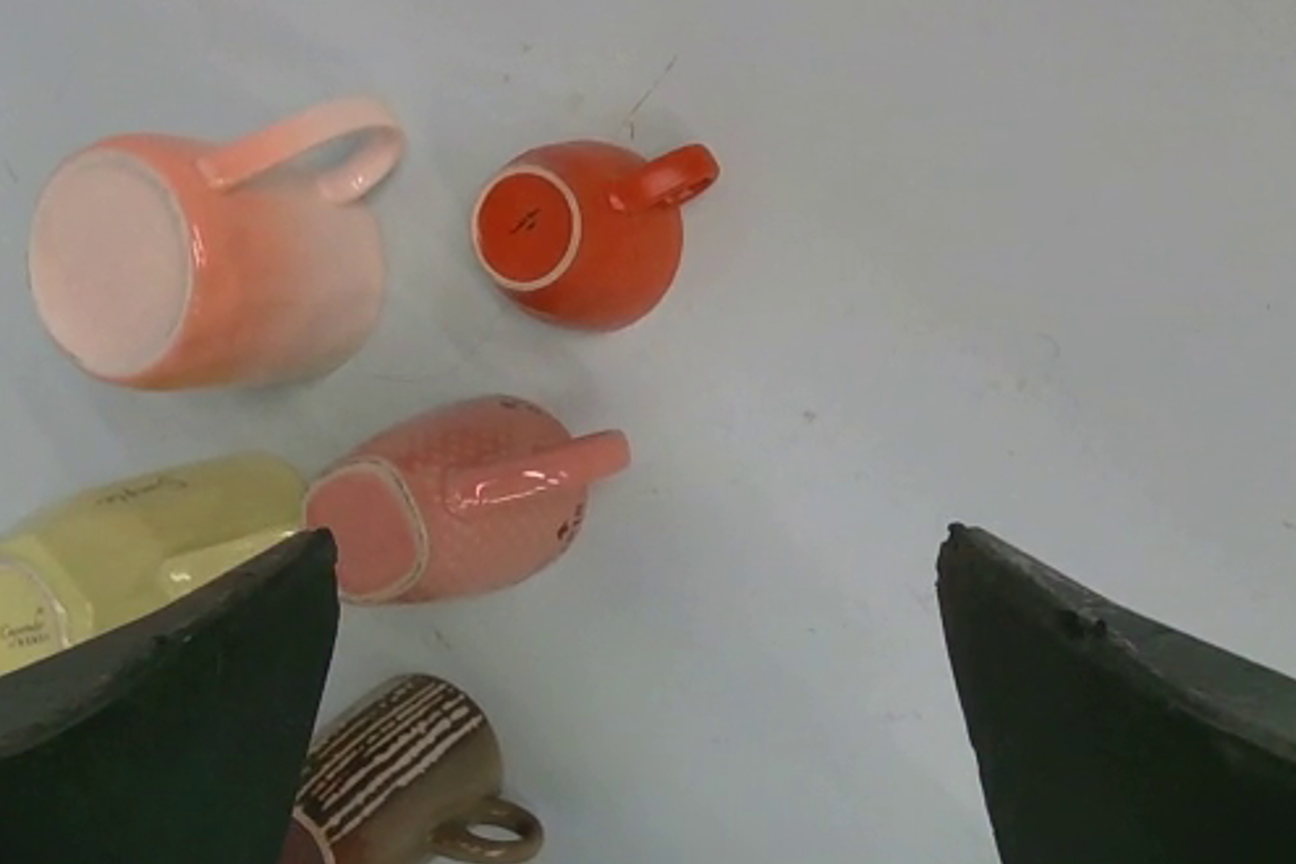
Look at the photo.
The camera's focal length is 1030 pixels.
If you stuck a marker halfway between the handle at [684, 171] and the brown mug at [399, 786], which side of the marker would the handle be on, right or left?
Answer:
Right.
On the horizontal interval spanning the centers of the brown mug at [399, 786] and the handle, which end, left or right, is the brown mug at [399, 786] at?
Answer:
Left.
If the items were listed from top to bottom as they appear in the image, would the handle come before the brown mug at [399, 786]?
Answer:
Yes.
